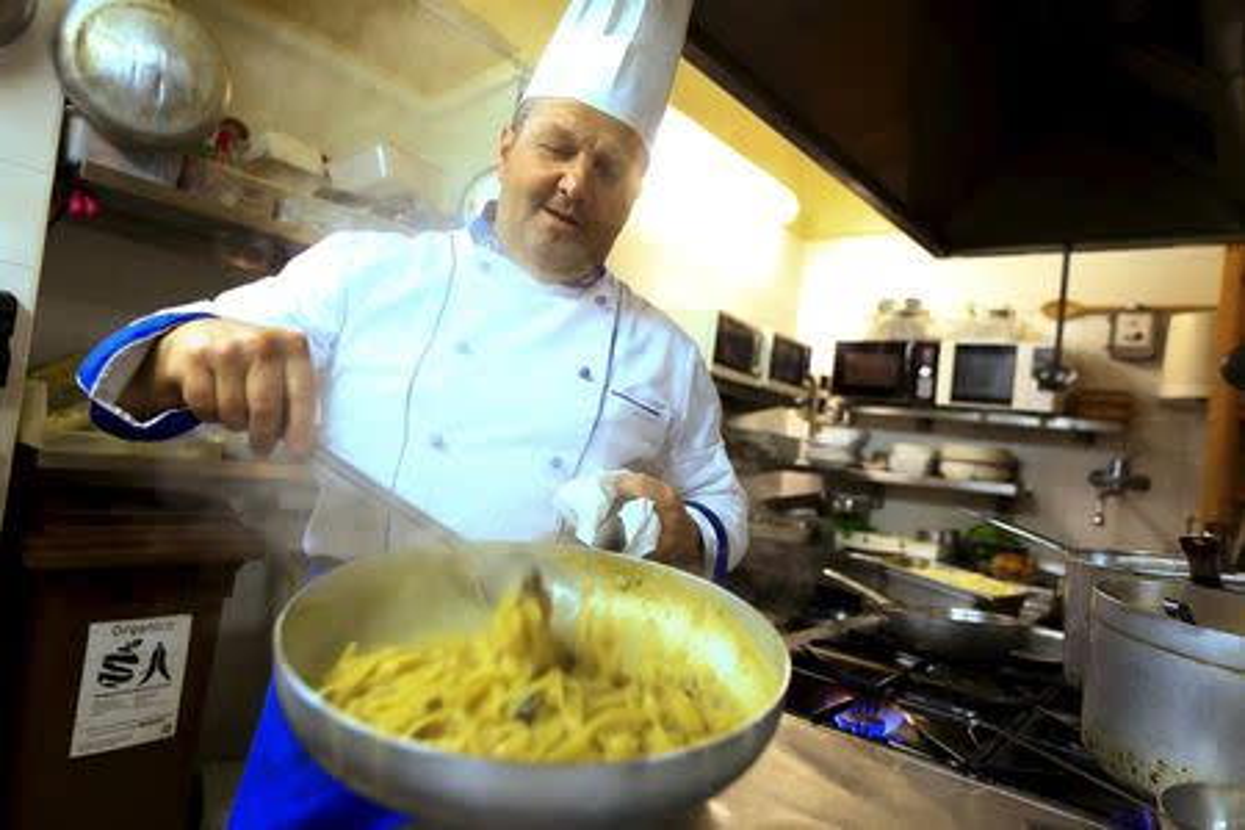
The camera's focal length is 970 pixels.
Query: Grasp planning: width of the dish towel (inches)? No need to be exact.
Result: 4 in.
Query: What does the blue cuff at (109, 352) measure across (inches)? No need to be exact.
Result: 5 in.
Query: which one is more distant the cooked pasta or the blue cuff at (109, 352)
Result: The blue cuff.
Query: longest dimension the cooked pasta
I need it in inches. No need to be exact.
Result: 12 in.
